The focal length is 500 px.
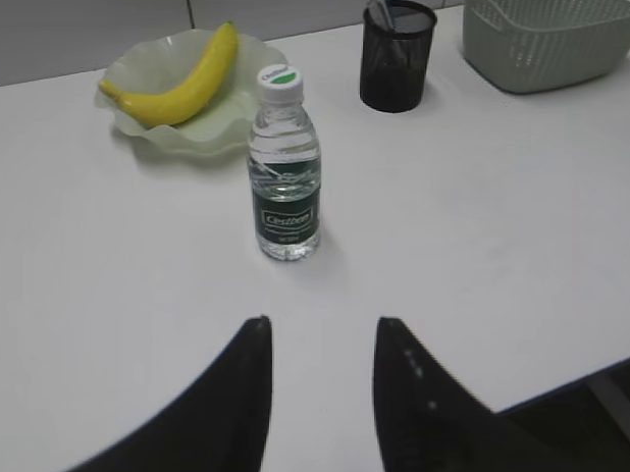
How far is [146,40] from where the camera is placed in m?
0.65

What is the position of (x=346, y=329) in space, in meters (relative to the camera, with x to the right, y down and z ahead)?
(0.025, 0.075, 0.402)

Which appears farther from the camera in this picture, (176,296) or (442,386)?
(176,296)

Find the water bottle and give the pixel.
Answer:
[285, 166]

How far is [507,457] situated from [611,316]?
41.0 centimetres

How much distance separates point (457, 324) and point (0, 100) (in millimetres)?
581

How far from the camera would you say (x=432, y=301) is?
0.42 m

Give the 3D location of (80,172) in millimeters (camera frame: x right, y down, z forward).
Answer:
(-243, -66, 519)

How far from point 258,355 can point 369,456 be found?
0.28 m

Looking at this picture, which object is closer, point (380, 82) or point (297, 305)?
point (297, 305)

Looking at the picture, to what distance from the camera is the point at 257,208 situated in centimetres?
40.7

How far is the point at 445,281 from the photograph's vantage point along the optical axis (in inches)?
17.11

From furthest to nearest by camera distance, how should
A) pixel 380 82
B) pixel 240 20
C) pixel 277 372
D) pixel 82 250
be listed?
1. pixel 240 20
2. pixel 380 82
3. pixel 82 250
4. pixel 277 372

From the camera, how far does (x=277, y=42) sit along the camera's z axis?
708 millimetres

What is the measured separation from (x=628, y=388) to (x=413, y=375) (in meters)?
1.26

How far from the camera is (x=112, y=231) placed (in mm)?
466

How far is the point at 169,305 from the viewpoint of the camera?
0.41 m

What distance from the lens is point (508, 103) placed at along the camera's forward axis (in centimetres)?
61.2
